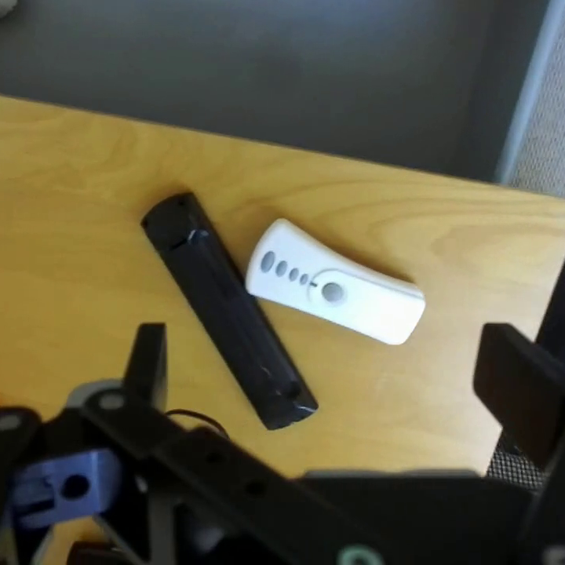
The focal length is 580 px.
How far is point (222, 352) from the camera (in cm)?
46.6
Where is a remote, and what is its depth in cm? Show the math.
Location: (300, 275)
Edges: (255, 250), (413, 330)
Span in pixels = sqrt((413 - 255)^2 + (330 - 250)^2) = 177 px
True span ≈ 13.0 cm
Depth = focal length * true span / span in pixels = 580 * 13.0 / 177 = 42.6 cm
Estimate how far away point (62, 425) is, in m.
0.114
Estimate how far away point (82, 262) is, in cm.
48.5
